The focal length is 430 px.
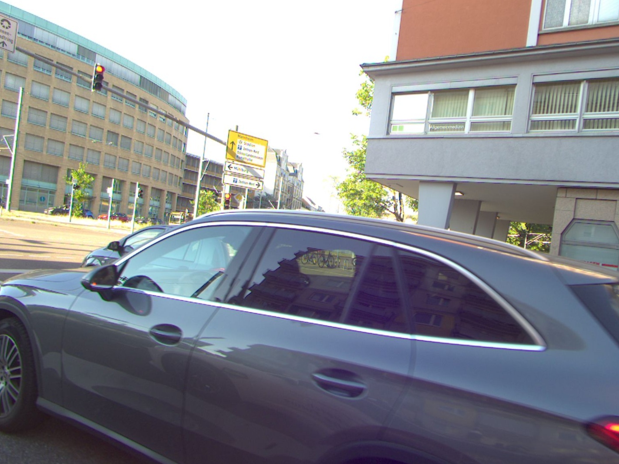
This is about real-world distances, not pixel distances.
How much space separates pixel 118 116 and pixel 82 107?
5.80m

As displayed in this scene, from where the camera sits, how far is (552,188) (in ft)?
43.3

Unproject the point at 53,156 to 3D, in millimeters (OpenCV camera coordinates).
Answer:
(-36497, -10390, 65240)

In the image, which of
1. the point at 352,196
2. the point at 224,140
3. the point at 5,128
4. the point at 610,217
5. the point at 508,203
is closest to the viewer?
the point at 610,217

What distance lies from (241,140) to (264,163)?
153 centimetres

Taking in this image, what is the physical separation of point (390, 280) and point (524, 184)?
1340 centimetres

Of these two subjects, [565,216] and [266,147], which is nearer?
[565,216]

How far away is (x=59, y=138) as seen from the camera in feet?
215

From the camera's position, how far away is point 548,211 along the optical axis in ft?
60.7

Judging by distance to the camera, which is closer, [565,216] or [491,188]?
[565,216]

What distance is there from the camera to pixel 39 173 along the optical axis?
64594 mm

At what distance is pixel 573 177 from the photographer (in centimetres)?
1243

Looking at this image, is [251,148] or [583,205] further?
[251,148]

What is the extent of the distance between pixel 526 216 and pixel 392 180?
9591mm

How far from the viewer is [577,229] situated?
41.5ft

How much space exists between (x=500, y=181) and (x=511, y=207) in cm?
624

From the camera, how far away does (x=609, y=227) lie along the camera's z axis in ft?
40.1

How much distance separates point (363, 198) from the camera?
2859 centimetres

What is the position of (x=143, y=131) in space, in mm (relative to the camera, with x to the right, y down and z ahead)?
(-28896, -16907, 78562)

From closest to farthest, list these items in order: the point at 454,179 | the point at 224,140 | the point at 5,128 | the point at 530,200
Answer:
the point at 454,179, the point at 530,200, the point at 224,140, the point at 5,128

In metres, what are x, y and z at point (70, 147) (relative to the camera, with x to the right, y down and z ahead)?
(-35.18, -11.91, 67.12)

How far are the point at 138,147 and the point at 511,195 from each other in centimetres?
7345

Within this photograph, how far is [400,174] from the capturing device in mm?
15648
